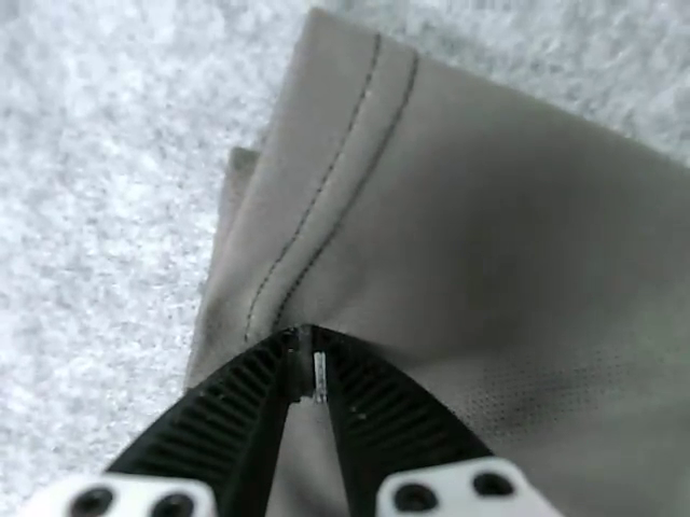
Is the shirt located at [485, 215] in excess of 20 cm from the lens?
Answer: no
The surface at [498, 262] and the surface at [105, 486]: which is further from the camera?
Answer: the surface at [498, 262]
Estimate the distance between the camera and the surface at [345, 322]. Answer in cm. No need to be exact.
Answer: approx. 11 cm
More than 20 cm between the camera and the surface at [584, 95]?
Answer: no
